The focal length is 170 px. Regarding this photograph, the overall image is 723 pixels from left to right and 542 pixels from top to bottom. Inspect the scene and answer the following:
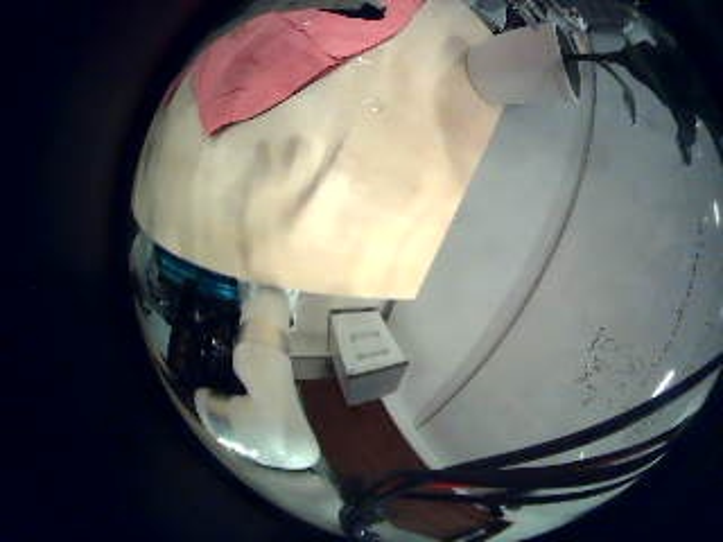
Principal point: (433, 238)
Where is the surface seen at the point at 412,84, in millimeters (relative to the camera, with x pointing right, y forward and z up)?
(-38, 234, 276)

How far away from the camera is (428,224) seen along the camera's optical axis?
37.7 cm

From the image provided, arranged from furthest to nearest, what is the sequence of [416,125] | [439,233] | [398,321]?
[398,321] → [439,233] → [416,125]

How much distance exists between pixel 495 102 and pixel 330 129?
36.8 cm

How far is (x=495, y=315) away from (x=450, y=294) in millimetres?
282

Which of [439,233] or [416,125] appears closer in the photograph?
[416,125]

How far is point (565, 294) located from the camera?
0.531 metres

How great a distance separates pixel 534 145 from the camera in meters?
0.721

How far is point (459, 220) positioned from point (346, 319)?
102.6cm

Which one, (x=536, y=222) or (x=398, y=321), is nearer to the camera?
(x=536, y=222)

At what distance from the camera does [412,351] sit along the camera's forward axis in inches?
40.63

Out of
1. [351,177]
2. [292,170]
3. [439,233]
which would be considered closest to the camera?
[292,170]

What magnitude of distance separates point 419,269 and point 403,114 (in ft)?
1.102

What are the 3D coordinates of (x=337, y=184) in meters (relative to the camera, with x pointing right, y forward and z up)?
(-0.152, 0.239, 0.087)

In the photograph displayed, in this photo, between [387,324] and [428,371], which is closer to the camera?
[428,371]

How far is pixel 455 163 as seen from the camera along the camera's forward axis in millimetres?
356

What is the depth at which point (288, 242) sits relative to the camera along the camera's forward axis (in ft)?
0.722

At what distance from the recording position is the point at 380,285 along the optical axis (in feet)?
1.187

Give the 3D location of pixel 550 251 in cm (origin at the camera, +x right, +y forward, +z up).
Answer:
(48.1, 61.3, -5.4)

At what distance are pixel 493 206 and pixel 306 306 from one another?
4.383 ft

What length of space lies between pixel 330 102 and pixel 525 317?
87.4 cm

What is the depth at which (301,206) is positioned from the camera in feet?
0.712

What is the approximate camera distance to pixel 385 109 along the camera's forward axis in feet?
0.760
